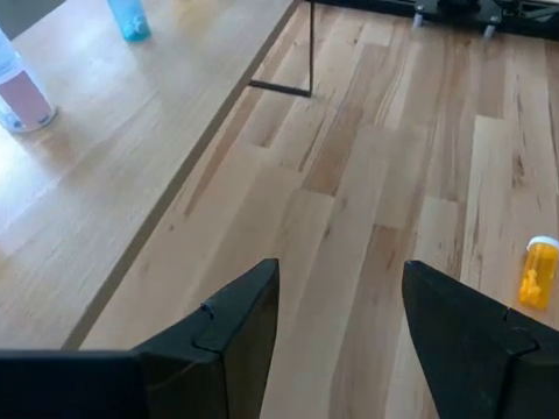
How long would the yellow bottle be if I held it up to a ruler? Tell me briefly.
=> Around 6.6 cm, longest side.
